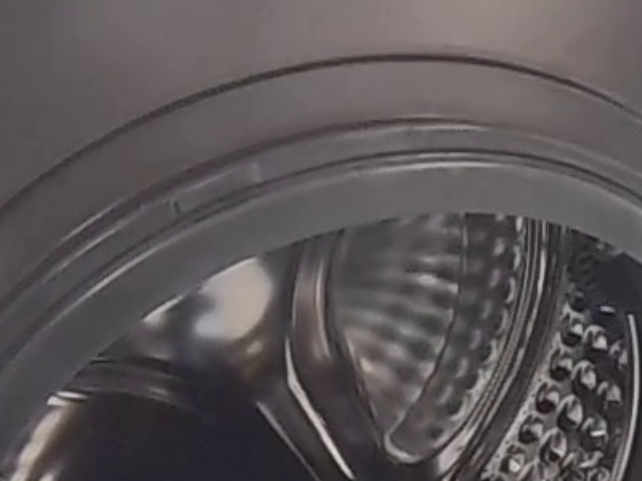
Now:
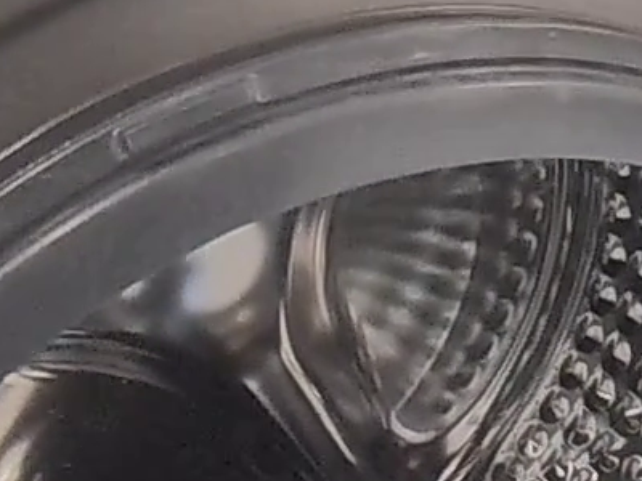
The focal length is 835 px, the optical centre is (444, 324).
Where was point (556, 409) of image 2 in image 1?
[533, 431]
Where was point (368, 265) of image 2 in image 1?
[367, 305]
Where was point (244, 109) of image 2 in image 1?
[249, 186]
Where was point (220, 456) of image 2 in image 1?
[234, 472]
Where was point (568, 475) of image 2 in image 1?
out of view
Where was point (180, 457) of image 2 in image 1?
[199, 472]
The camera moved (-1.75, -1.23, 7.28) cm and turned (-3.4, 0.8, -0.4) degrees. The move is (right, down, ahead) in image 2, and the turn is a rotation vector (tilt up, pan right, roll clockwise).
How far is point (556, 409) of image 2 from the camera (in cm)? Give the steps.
In image 1: (533, 431)
Lens distortion: small
Without the rotation = (533, 431) rotated by (3.4, -0.8, 0.4) degrees = (520, 381)
Disparity in x = 520 − 556 = -36 px
Pixels from centre = 520 − 444 = 76 px
Depth = (focal length × move right − pixels from centre × move ahead) ÷ disparity = (835 × (-1.75) − 76 × 7.28) ÷ (-36) = (-1461.25 − 553.28) ÷ (-36) = -2014.53 ÷ (-36) = 56.0 cm
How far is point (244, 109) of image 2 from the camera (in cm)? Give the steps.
In image 1: (249, 186)
Lens distortion: too large to triangulate
Depth ≈ 11.3 cm
